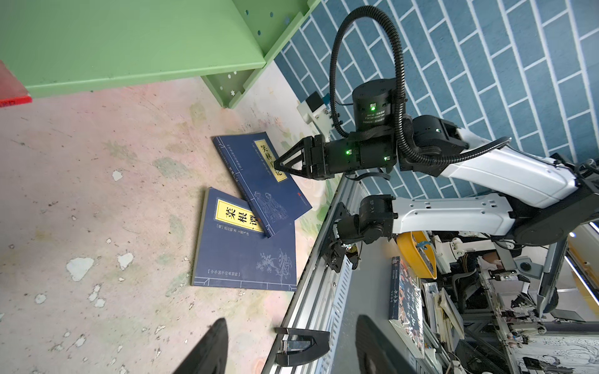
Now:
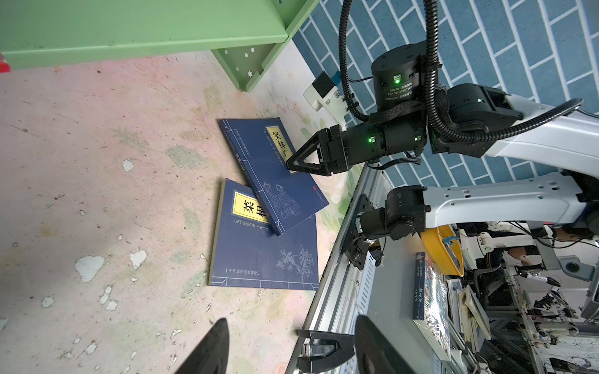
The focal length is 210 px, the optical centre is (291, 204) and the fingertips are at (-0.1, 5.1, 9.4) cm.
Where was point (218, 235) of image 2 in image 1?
[201, 239]
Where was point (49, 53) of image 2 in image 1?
[61, 86]
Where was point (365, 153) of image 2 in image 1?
[343, 164]
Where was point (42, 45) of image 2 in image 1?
[55, 80]
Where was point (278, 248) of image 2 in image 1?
[258, 251]
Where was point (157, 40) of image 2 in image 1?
[150, 71]
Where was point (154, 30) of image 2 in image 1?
[147, 63]
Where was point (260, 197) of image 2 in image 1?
[252, 204]
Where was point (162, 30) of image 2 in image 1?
[153, 63]
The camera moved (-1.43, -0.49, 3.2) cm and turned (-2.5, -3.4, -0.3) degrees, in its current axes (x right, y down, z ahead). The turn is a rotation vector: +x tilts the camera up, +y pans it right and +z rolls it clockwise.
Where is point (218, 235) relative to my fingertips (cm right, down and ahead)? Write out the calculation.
Same point in image 1: (201, 239)
Lens distortion: small
With the camera's turn undone = (201, 239) rotated by (2.5, 3.4, 0.3) degrees = (216, 229)
Disparity in y = 229 - 235 = -6 px, too small to triangulate
Depth by eye: about 26.3 cm
Right of the camera: about -9.1 cm
Down from the camera: about 3.6 cm
Offset = (right, down, depth) - fingertips = (-9.1, 3.6, 26.3) - (-0.1, 5.1, 9.4) = (-9.0, -1.5, 16.9) cm
Between the fingers? no
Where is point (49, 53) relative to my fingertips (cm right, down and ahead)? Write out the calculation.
Same point in image 1: (61, 86)
Lens distortion: small
With the camera's turn undone = (61, 86) rotated by (2.5, 3.4, 0.3) degrees = (82, 80)
Disparity in x = 82 - 49 = 33 px
Pixels from centre = 82 - 291 = -209 px
Depth = (focal length * move right - pixels from centre * move ahead) / disparity = (210 * (-1.43) - (-209) * 3.2) / 33 = (-300.3 - (-668.8)) / 33 = 368.5 / 33 = 11.2 cm
Right of the camera: about -12.8 cm
Down from the camera: about -7.6 cm
Offset = (right, down, depth) - fingertips = (-12.8, -7.6, 11.2) - (-0.1, 5.1, 9.4) = (-12.7, -12.7, 1.8) cm
Between the fingers? no
